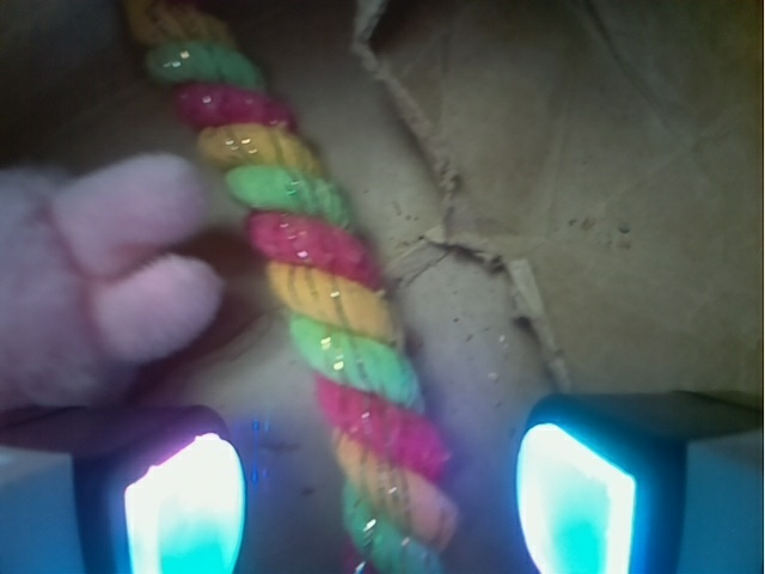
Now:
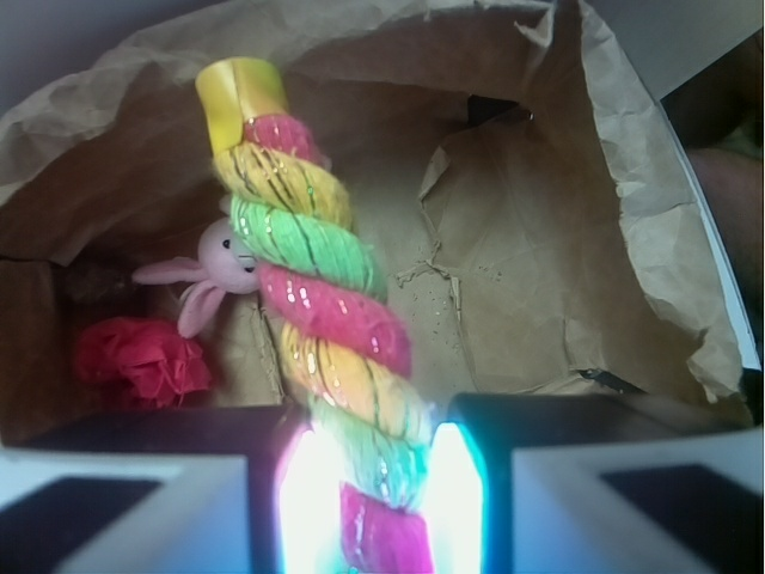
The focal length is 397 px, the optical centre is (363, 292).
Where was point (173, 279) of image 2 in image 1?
out of view
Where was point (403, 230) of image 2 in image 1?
[345, 169]
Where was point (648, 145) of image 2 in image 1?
out of view
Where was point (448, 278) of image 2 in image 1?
[500, 266]
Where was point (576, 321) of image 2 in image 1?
out of view
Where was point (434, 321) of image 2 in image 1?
[487, 397]
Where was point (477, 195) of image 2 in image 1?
[516, 40]
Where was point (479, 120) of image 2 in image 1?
out of view
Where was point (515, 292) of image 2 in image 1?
[680, 267]
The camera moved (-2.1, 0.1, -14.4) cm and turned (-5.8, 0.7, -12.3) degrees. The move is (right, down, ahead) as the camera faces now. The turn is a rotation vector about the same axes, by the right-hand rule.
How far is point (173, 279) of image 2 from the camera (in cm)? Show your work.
Same point in image 1: out of view, so can't triangulate
Depth ≈ 18.9 cm
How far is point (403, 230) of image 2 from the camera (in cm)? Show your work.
Same point in image 1: (345, 169)
Lens distortion: small
With the camera's turn undone = (345, 169) rotated by (5.8, -0.7, 12.3) degrees = (371, 122)
Disparity in y = 122 − 230 = -108 px
Pixels from centre = 122 − 292 = -170 px
Depth = (focal length × move down − pixels from centre × move ahead) / disparity = (397 × 0.1 − (-170) × (-14.4)) / (-108) = (39.7 − 2448) / (-108) = -2408.3 / (-108) = 22.3 cm
